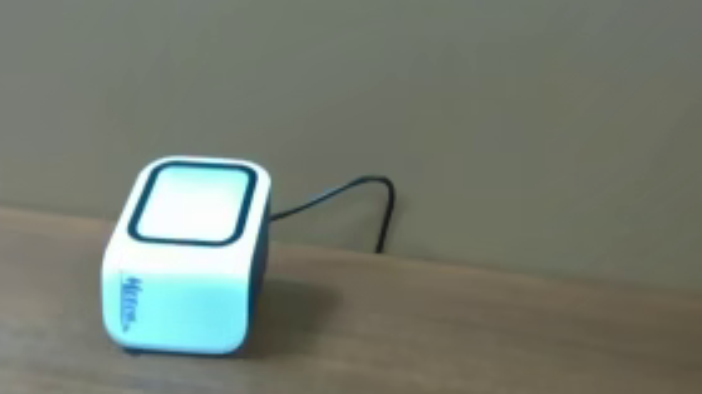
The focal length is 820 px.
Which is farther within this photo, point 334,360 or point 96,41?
point 96,41

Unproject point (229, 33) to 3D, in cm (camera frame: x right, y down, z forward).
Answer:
(-8.9, -11.9, 62.3)

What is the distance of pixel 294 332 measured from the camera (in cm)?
52.2

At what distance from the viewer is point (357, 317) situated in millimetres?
544

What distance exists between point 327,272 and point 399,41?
175 mm

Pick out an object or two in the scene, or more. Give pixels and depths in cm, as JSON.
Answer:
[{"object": "scanner", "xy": [191, 252], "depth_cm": 48.4}]

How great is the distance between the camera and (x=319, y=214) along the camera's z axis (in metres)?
0.655

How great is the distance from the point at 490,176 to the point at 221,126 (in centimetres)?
21.2

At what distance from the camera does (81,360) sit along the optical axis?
1.578 feet

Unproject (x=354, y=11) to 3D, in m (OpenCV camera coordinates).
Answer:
(0.003, -0.130, 0.595)

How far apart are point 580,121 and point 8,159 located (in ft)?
1.545

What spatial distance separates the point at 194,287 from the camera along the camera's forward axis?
47.9cm

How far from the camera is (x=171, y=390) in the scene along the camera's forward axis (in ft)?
1.491

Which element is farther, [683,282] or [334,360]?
[683,282]

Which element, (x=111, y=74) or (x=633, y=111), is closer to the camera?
(x=633, y=111)

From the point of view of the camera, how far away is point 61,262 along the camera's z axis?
24.05 inches

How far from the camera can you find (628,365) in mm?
494

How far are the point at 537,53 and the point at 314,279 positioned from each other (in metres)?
0.225
